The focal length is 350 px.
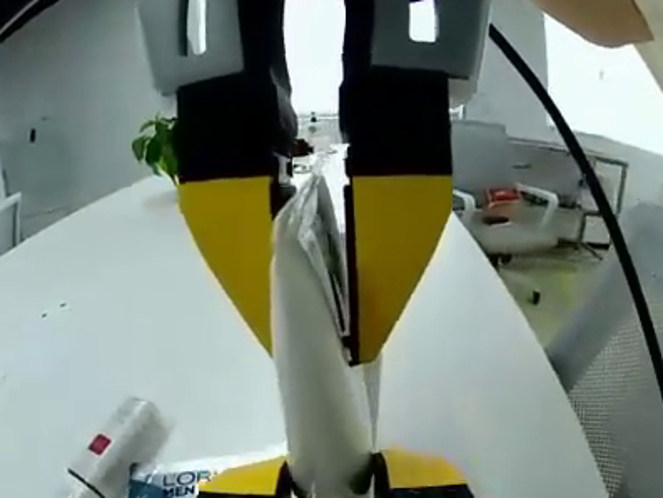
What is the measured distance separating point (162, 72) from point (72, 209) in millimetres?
3284

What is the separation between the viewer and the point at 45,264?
566 millimetres

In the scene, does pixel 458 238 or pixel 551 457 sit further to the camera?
pixel 458 238

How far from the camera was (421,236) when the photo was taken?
0.072 meters

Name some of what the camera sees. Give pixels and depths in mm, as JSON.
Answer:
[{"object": "table", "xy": [37, 378], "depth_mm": 257}]

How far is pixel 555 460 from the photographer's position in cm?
17.0

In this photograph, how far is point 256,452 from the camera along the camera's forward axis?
0.657 ft

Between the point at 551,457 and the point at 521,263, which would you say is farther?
the point at 521,263

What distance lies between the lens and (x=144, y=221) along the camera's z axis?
2.484 ft

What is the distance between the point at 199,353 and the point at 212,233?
268 millimetres

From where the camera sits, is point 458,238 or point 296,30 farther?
point 296,30

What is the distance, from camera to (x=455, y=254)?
47.7 centimetres

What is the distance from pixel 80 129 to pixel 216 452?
3045mm

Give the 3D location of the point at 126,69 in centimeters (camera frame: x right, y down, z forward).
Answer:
(-152.9, -142.1, 210.6)

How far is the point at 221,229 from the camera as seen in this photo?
7.4 cm

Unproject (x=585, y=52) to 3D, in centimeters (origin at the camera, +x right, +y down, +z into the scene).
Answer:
(189.7, -156.7, 184.8)

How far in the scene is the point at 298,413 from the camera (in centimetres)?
7.8
